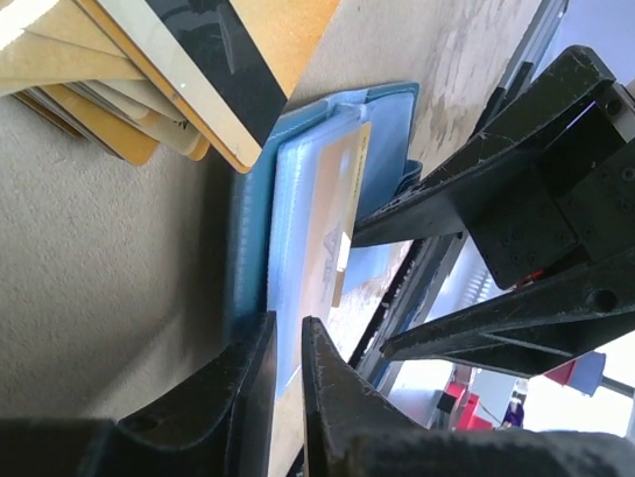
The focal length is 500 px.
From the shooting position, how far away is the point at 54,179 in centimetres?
9.7

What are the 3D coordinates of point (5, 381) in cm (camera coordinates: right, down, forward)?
(-6.4, 2.9, 10.1)

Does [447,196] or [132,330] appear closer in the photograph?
[132,330]

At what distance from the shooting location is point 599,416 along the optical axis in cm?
264.8

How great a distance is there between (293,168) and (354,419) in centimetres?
7.5

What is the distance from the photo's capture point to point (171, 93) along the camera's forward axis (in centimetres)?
8.0

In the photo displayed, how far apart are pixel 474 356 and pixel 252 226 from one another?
0.128 m

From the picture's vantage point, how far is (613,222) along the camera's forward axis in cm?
19.3

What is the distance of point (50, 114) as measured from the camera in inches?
3.53

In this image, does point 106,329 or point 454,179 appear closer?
point 106,329

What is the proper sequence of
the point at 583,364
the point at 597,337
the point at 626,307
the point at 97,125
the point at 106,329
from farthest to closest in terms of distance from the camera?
1. the point at 583,364
2. the point at 597,337
3. the point at 626,307
4. the point at 106,329
5. the point at 97,125

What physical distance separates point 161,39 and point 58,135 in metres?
0.035

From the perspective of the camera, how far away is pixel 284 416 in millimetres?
251

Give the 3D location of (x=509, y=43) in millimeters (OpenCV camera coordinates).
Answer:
(172, -174, 447)

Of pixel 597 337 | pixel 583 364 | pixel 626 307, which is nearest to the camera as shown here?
pixel 626 307

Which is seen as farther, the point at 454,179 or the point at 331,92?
the point at 454,179

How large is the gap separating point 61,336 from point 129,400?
0.037 metres

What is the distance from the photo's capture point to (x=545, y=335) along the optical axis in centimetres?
20.5

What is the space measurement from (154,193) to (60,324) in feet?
0.120

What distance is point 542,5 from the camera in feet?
1.757

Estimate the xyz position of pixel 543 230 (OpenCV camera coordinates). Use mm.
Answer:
(100, -4, 221)

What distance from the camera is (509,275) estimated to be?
0.781 feet

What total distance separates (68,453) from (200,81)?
6.6 centimetres
